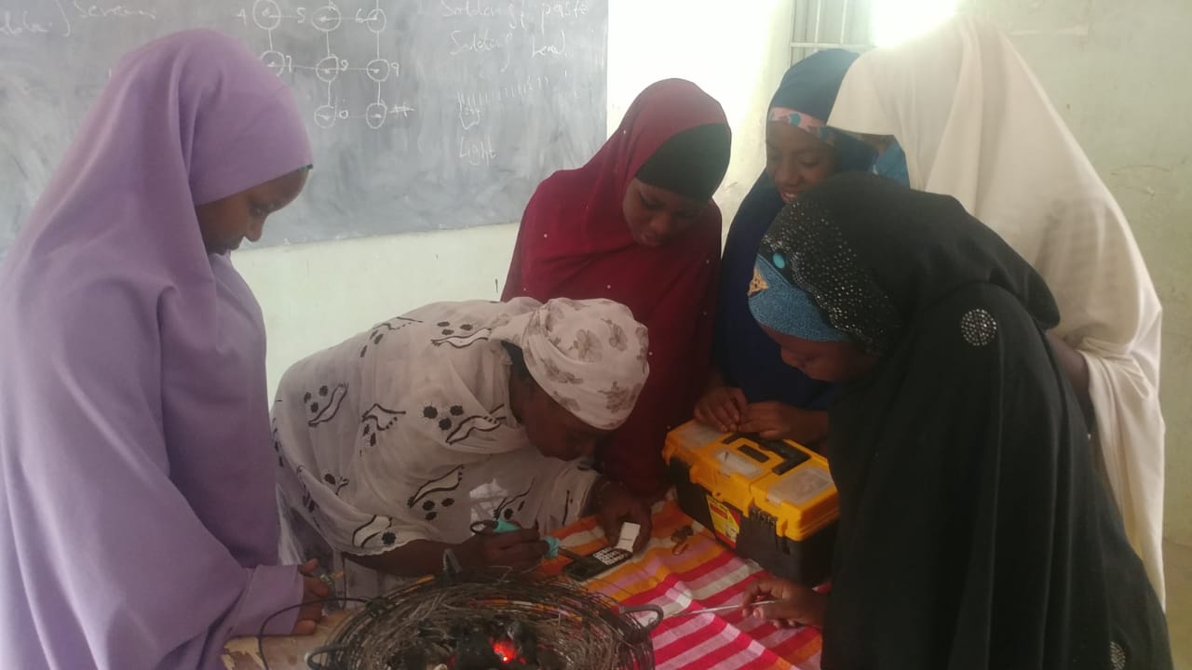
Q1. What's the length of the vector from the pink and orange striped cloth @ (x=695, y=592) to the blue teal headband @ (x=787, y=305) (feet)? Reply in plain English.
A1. Looks like 1.3 feet.

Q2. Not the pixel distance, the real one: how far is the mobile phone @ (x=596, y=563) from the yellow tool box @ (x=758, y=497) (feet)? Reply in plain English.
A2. approx 0.8 feet

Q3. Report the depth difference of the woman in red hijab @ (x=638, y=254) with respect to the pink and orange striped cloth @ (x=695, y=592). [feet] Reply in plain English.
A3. 1.5 feet behind.

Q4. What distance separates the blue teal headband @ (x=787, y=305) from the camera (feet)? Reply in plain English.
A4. It's about 3.7 feet away.

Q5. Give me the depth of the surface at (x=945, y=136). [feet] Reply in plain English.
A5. Close to 4.7 feet.

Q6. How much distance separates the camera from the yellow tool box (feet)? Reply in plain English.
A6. About 4.2 feet.

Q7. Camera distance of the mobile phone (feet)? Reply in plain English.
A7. The camera is 4.3 feet from the mobile phone.

